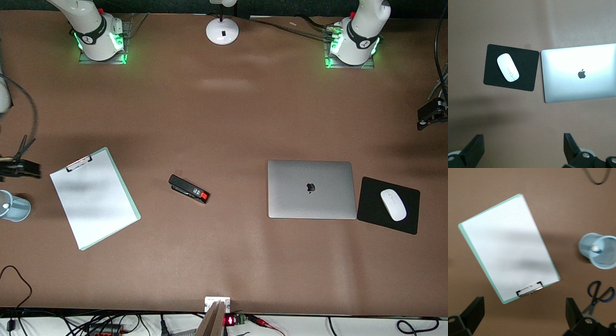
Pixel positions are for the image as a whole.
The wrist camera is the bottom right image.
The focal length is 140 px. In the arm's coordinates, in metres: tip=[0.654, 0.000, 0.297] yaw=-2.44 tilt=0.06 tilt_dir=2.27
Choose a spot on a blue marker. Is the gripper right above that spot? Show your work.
Blue marker: at (596, 249)
Spot straight below the gripper: (531, 253)
Error right in the image ≈ 0.159 m
Error up in the image ≈ 0.030 m
Image right, in the arm's axes = (cos(yaw), sin(yaw)) = (cos(-2.44), sin(-2.44)) = (-0.764, -0.645)
Image up, in the arm's axes = (-sin(yaw), cos(yaw)) = (0.645, -0.764)
Move = error right × image right + error up × image up = 0.159 × (-0.764, -0.645) + 0.030 × (0.645, -0.764) = (-0.102, -0.125) m
Goal = tip + move = (0.654, 0.000) + (-0.102, -0.125) = (0.552, -0.125) m
Length of the move = √((-0.102)² + (-0.125)²) = 0.161 m
Lined up (within 0.02 m)? 0.161 ≥ 0.02, so no
